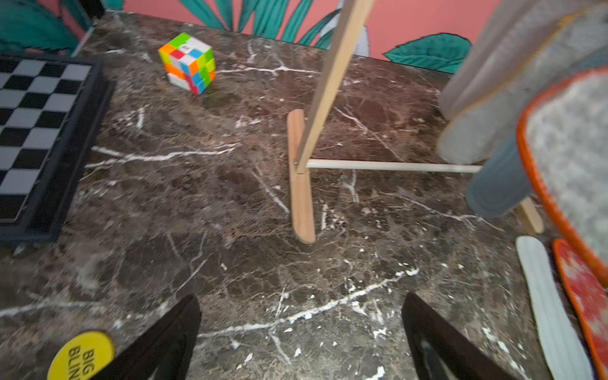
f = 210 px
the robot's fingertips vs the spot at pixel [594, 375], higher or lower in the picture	higher
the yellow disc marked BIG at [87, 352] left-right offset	left by 206mm
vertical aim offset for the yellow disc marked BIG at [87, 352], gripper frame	down by 144mm
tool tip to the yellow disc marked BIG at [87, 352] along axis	54mm
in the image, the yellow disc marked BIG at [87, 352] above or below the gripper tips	below
